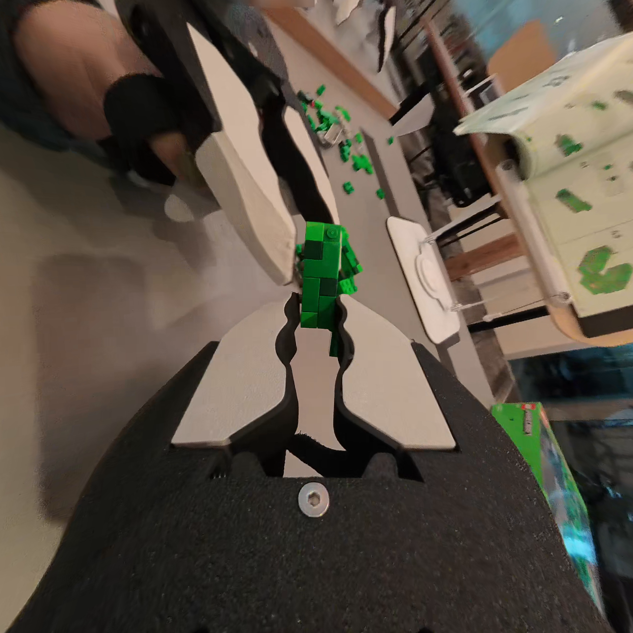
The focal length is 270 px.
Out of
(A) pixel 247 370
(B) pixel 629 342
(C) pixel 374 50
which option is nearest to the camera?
(A) pixel 247 370

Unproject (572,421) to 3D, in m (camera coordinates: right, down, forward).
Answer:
(2.244, 0.922, 2.325)

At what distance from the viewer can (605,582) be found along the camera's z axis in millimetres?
741

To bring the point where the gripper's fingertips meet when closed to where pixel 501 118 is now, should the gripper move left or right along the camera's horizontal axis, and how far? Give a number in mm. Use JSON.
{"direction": "right", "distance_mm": 233}

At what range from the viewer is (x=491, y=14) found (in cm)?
317.3

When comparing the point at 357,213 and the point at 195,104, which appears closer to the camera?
the point at 195,104

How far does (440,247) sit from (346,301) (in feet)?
10.302

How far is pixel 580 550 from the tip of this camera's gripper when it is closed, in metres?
0.535

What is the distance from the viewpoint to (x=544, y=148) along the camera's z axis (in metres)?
0.305

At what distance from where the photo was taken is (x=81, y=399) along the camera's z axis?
12.9 cm

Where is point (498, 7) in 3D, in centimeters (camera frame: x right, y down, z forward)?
(213.5, -362.3, 311.3)

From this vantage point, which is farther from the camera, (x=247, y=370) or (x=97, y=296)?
(x=97, y=296)

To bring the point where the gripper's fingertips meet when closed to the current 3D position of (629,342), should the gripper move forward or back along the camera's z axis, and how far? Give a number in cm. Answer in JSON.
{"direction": "forward", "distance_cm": 17.8}

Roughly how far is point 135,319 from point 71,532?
0.424 feet

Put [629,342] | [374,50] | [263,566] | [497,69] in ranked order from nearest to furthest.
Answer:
[263,566], [629,342], [374,50], [497,69]

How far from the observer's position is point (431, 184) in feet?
7.741

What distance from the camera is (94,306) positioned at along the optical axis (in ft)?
0.473

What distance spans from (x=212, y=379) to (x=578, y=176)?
48.1 cm

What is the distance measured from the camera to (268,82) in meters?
0.132

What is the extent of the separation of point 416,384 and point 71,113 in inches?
7.61

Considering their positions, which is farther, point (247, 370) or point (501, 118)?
point (501, 118)

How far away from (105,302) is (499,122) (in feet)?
1.497

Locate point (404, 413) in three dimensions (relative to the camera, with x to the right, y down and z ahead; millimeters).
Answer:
(23, 26, 70)

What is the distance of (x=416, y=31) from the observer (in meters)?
3.906

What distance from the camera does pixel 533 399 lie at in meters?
3.290

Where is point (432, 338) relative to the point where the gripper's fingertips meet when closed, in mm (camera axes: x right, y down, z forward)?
(184, 45, 277)

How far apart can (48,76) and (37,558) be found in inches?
7.90
